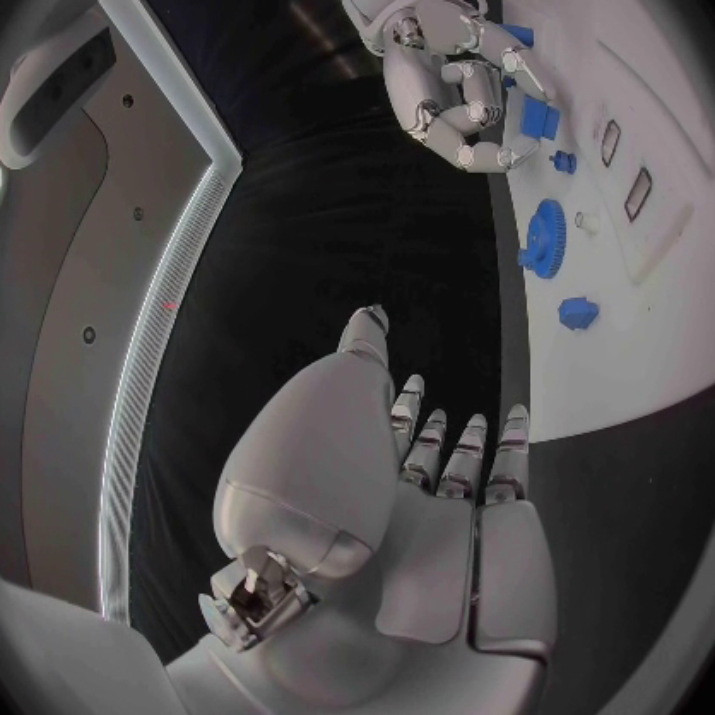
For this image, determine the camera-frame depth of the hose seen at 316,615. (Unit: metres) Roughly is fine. not visible
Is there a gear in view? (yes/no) yes
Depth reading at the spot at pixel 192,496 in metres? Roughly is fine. 0.70
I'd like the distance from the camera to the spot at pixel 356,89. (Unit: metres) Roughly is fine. 0.93
